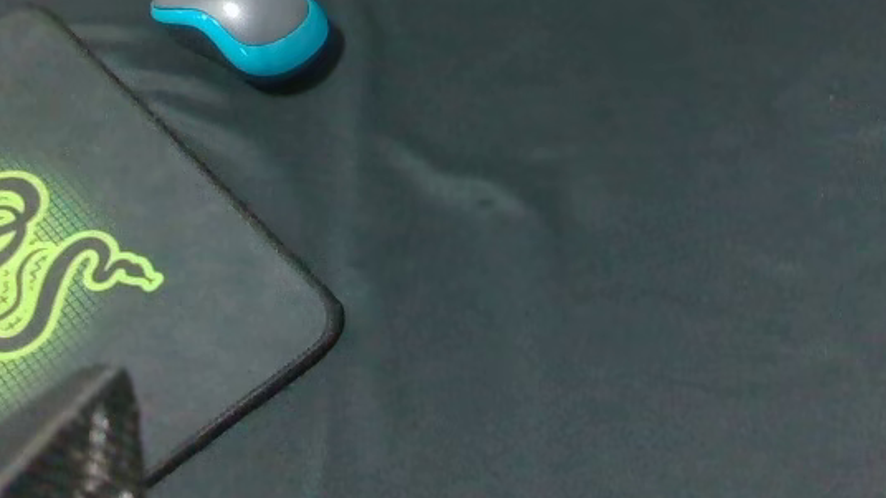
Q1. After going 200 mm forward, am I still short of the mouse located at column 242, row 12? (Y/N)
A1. Y

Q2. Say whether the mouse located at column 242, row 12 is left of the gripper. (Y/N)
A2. Y

